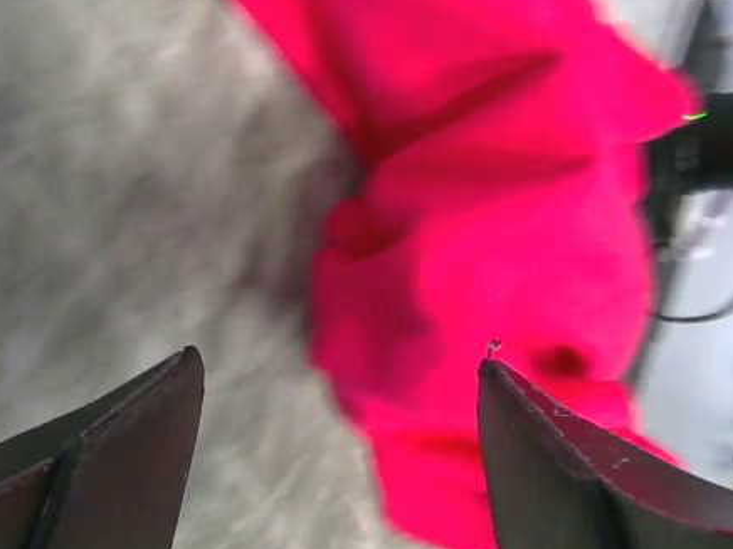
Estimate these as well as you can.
Operator: Compute the depth of the point at x=46, y=528 in camera coordinates. [cm] Roughly is fine. Digits only.
Robot: 8
Operator: Checking: how far is the point at x=449, y=145 from my camera right now, in cm? Roughly is fine. Digits only.
Robot: 17
Operator: What's the depth of the point at x=130, y=274 in this frame, in cm? Roughly is fine. Digits only.
Robot: 17
